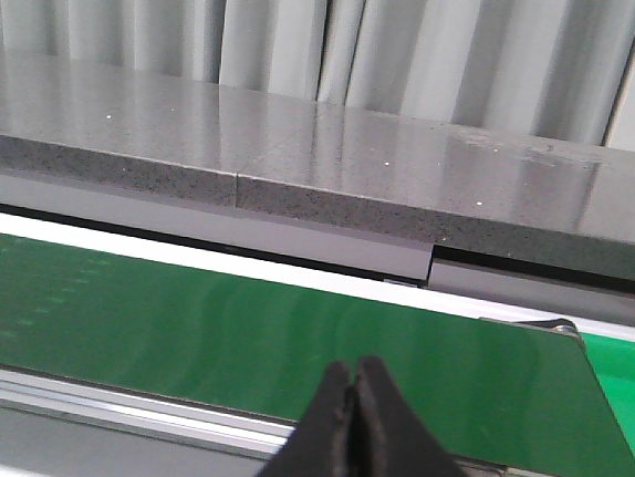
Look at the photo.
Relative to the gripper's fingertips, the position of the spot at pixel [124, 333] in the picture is higher.
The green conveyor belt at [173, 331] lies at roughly 34.7 centimeters from the camera.
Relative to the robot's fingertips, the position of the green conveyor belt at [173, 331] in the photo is higher.
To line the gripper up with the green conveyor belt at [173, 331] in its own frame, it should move 11.7 centimeters to the left and 9.8 centimeters down.
